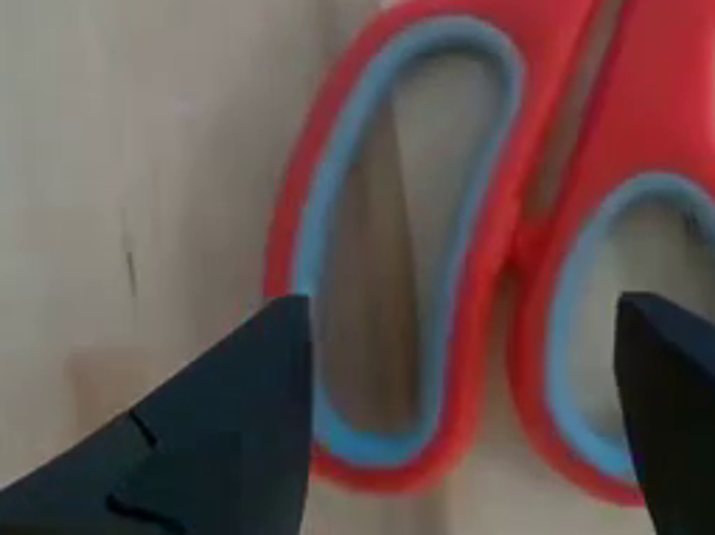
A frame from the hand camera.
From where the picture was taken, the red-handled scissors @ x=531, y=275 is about 12.8 centimetres away.
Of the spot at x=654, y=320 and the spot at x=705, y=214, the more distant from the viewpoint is the spot at x=705, y=214.
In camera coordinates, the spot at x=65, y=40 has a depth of 14.2 centimetres.
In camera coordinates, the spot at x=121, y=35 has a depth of 14.0 centimetres.
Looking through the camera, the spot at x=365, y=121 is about 13.2 centimetres away.
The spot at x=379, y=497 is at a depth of 13.9 centimetres.
